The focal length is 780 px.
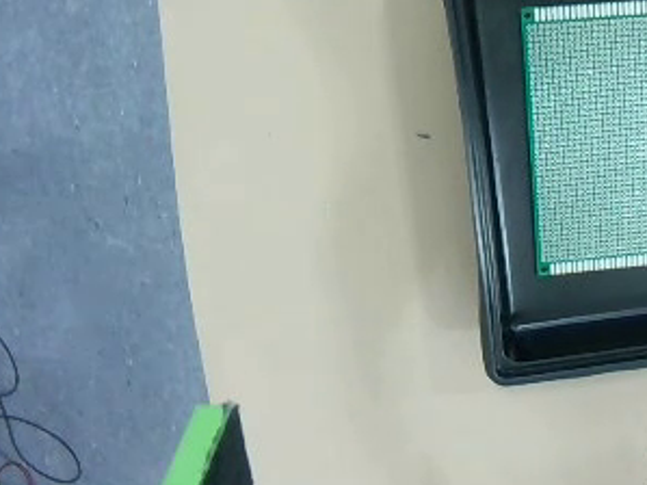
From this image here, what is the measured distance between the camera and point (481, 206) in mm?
296

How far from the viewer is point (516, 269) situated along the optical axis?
33.9cm

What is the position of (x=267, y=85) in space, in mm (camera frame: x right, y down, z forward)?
(-25, -66, 328)

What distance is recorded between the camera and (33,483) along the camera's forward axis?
5.325 feet

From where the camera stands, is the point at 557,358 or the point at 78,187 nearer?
the point at 557,358

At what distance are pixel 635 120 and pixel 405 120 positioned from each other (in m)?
0.10

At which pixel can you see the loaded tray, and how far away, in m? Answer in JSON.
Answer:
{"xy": [492, 191], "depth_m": 0.310}

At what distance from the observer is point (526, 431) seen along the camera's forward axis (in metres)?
0.37

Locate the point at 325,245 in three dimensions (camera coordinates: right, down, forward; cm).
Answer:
(0.1, 0.2, 35.1)

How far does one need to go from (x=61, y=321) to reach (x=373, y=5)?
1272 millimetres

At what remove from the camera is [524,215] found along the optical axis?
1.078ft

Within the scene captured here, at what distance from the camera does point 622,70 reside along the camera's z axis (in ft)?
0.98

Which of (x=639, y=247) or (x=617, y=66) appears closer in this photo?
(x=617, y=66)

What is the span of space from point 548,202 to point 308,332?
127mm

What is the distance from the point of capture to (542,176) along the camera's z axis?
32.2cm

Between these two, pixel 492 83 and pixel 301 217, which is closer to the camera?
pixel 492 83

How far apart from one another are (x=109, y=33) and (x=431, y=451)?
103.2 centimetres

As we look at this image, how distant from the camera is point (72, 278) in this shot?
4.590ft
